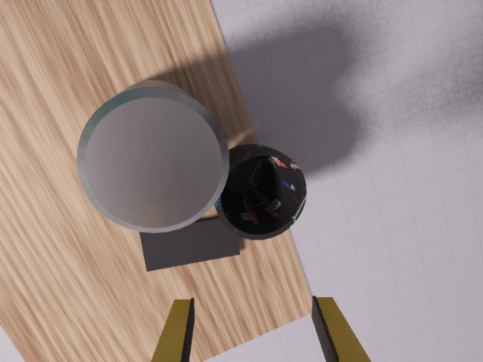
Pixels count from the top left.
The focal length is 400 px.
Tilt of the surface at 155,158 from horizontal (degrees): 0°
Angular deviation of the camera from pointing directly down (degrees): 20°
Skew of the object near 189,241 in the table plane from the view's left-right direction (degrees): 6°
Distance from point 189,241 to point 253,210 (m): 0.060 m
